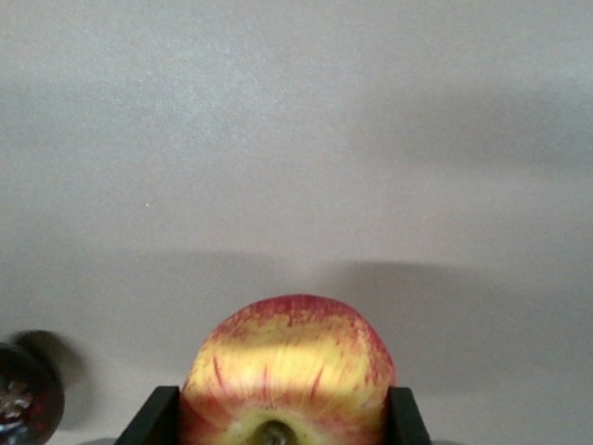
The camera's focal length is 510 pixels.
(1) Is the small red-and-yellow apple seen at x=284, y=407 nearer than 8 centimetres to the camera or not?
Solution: no
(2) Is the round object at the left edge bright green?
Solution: No, it's dark red, nearly black.
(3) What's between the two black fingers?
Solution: A red-and-yellow apple.
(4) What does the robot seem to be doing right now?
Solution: Grasping or picking up an apple.
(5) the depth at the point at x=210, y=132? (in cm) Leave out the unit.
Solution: 23.5
